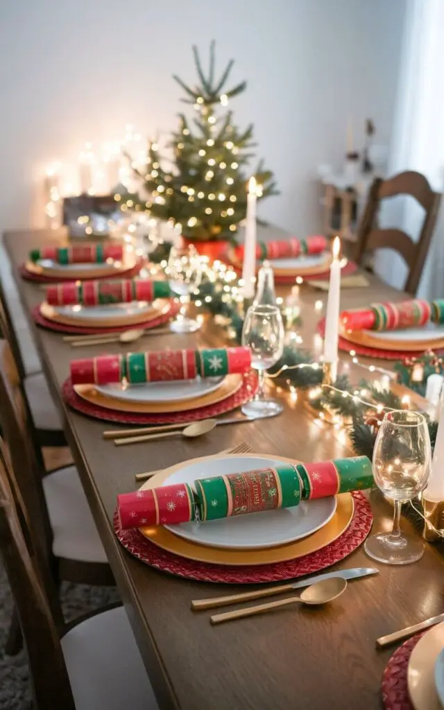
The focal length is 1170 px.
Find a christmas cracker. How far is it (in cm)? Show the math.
Pixel: (245, 492)
Opposite edges: (119, 513), (371, 471)
Apparent size = √((371 - 119)² + (513 - 471)²) = 255 px
Physical size ≈ 37.7 cm
Depth = focal length · physical size / apparent size = 1170 · 37.7 / 255 = 173.0 cm
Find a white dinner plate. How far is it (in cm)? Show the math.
Pixel: (254, 521)
Opposite edges: (163, 484), (325, 524)
Apparent size = √((325 - 163)² + (524 - 484)²) = 167 px
Physical size ≈ 24.7 cm
Depth = focal length · physical size / apparent size = 1170 · 24.7 / 167 = 173.0 cm
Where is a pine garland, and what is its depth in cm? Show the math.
Pixel: (305, 376)
Opposite edges: (150, 256), (433, 444)
Apparent size = √((433 - 150)² + (444 - 256)²) = 340 px
Physical size ≈ 63.3 cm
Depth = focal length · physical size / apparent size = 1170 · 63.3 / 340 = 217.8 cm
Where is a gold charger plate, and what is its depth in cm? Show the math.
Pixel: (248, 554)
Opposite edges: (140, 530), (343, 532)
Apparent size = √((343 - 140)² + (532 - 530)²) = 203 px
Physical size ≈ 29.1 cm
Depth = focal length · physical size / apparent size = 1170 · 29.1 / 203 = 167.7 cm
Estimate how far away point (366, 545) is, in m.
1.699
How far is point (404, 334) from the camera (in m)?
2.482
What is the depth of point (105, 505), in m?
1.809
